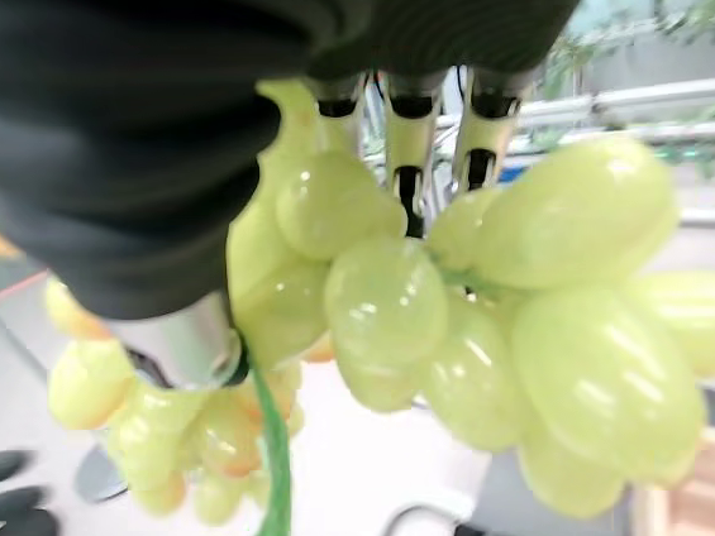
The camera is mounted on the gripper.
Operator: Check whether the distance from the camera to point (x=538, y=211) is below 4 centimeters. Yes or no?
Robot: No.
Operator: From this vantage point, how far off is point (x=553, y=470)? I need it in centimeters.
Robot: Approximately 9.6 centimeters.
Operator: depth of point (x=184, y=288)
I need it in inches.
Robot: Approximately 2.6 inches.
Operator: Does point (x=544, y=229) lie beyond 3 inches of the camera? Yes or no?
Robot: Yes.
